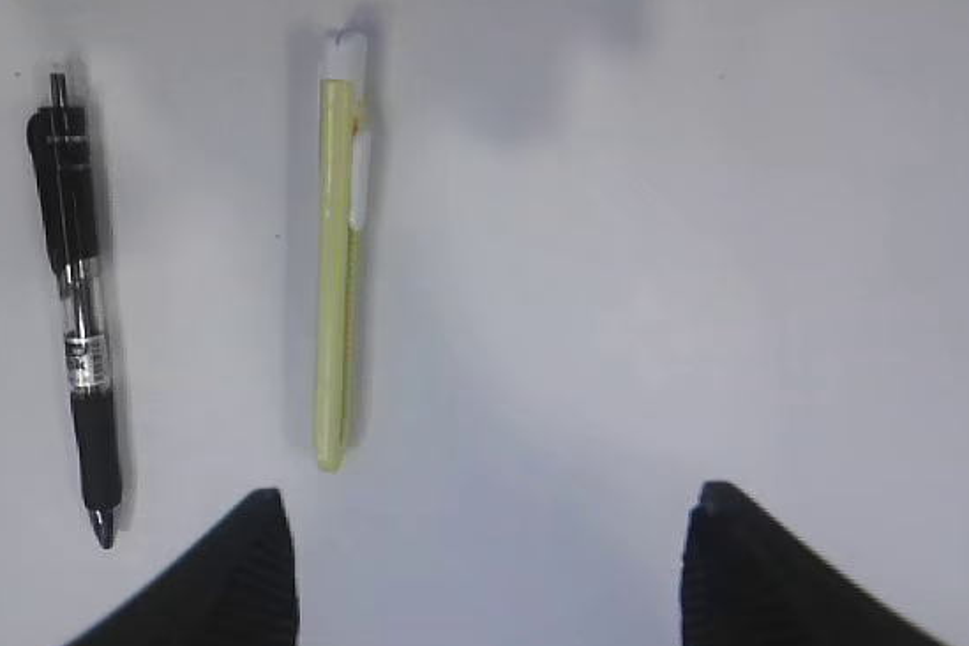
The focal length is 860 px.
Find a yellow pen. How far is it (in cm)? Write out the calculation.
Pixel: (343, 131)
Endpoints: (339, 465), (346, 31)
Size in the image = sqrt((346 - 339)^2 + (465 - 31)^2) = 434 px
True size: about 12.6 cm
Distance = focal length * true size / size in the image = 860 * 12.6 / 434 = 25.0 cm
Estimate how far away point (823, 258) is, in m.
0.245
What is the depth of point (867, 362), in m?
0.253
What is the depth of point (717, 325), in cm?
25.3
